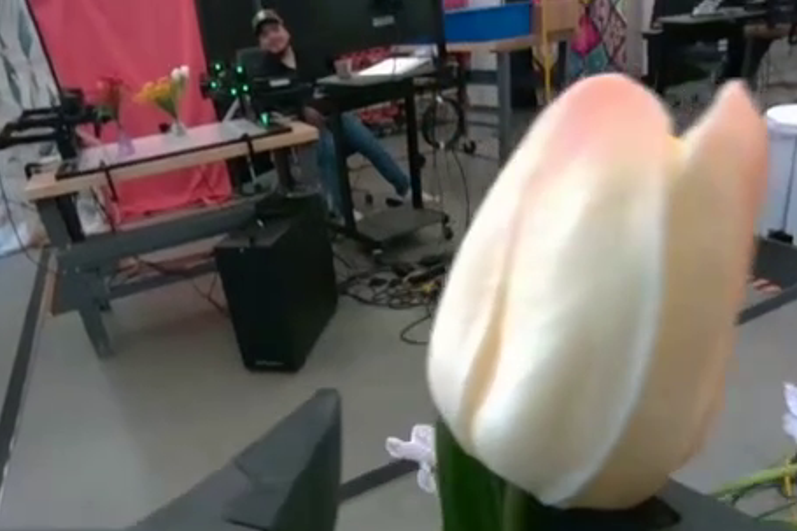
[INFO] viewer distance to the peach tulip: 0.062 meters
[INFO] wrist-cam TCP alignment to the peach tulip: 0.015 meters right / 0.035 meters up
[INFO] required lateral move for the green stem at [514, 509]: Right
